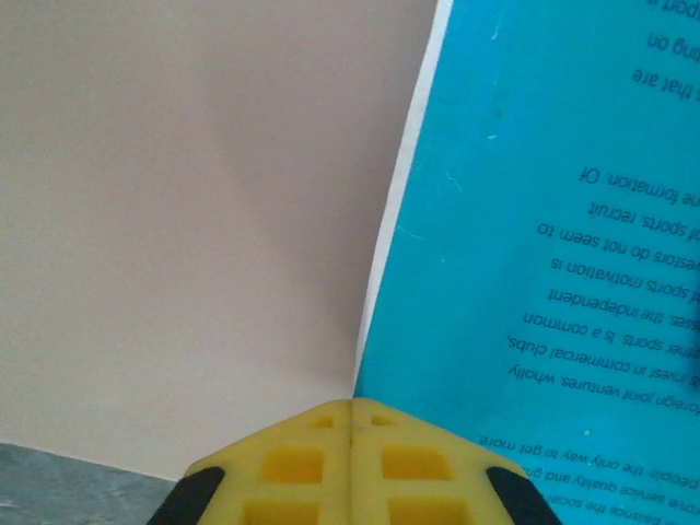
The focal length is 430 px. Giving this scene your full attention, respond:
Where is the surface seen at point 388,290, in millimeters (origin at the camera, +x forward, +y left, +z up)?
(98, -8, -7)

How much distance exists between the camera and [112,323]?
0.399ft

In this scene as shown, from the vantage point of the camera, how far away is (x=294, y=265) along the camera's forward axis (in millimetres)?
109

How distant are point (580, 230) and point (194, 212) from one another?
9.3cm

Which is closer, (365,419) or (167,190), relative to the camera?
(365,419)

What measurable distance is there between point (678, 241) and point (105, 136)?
0.139 metres

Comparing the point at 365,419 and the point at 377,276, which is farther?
the point at 377,276

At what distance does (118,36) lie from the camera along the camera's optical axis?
102 mm

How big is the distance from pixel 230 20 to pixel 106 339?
0.093 m

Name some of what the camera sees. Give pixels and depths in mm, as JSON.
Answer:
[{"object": "folder", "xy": [186, 219], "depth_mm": 110}]

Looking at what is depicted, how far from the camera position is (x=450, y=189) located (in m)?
0.093

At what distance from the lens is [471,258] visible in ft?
0.318

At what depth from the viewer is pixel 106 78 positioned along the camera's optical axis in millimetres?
105

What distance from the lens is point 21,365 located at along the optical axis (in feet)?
0.430

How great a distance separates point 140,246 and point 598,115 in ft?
0.377

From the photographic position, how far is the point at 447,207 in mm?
94

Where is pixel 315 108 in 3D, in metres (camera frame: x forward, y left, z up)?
(0.100, 0.009, 0.035)
